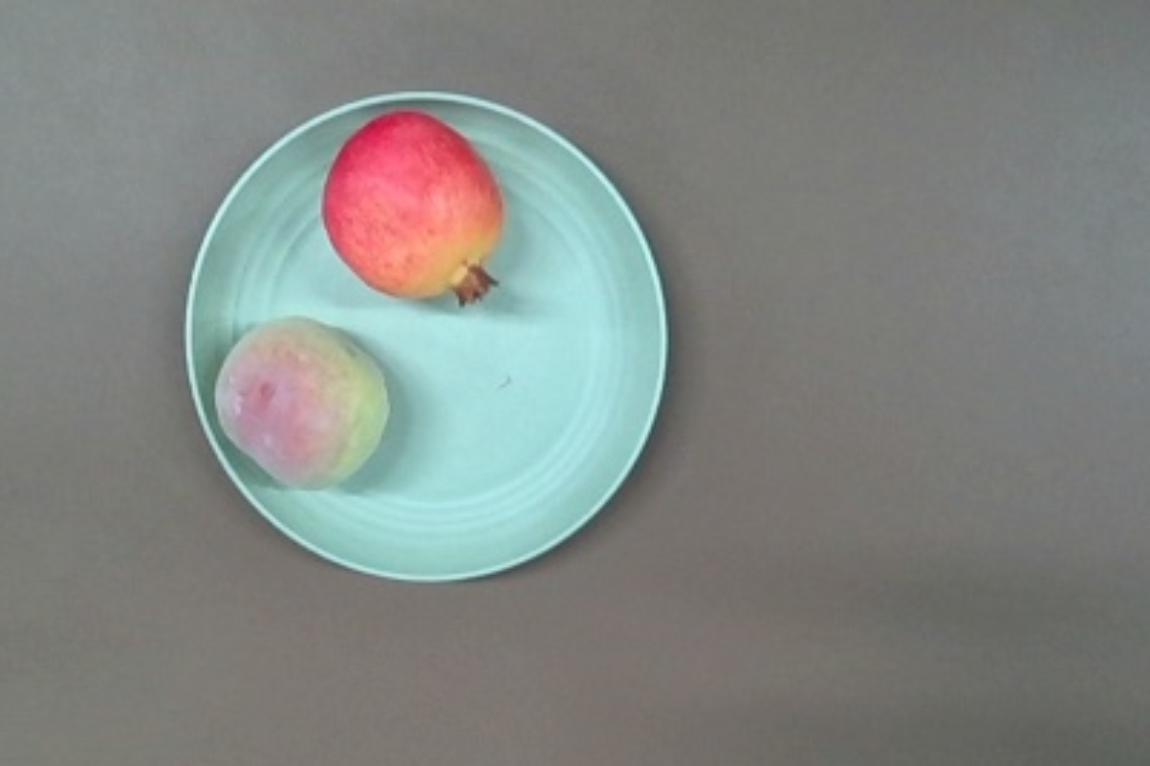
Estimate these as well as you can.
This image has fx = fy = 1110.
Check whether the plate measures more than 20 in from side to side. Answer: No.
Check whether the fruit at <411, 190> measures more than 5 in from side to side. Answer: No.
